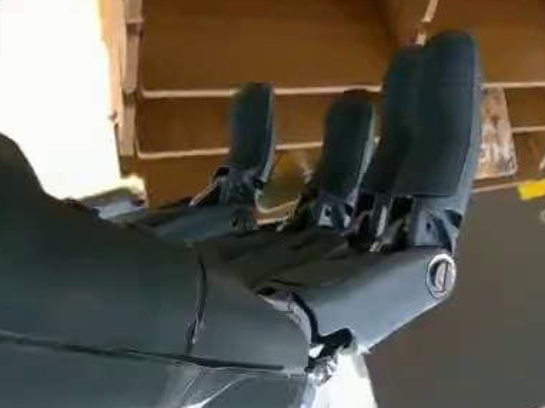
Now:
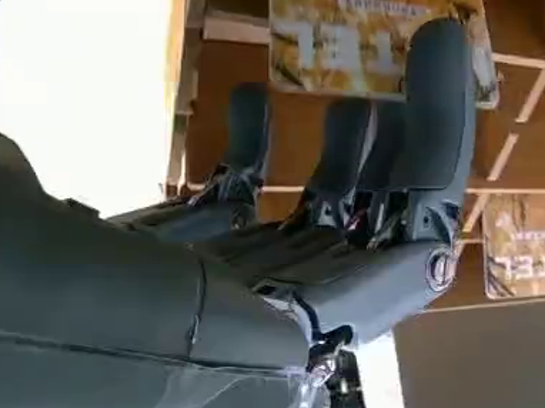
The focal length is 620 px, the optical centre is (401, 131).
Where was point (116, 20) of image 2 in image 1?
out of view
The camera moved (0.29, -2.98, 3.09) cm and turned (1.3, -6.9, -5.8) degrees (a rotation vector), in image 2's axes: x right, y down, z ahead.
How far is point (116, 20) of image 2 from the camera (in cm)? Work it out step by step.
Match in image 1: out of view, so can't triangulate
Depth by eye ≈ 27.4 cm
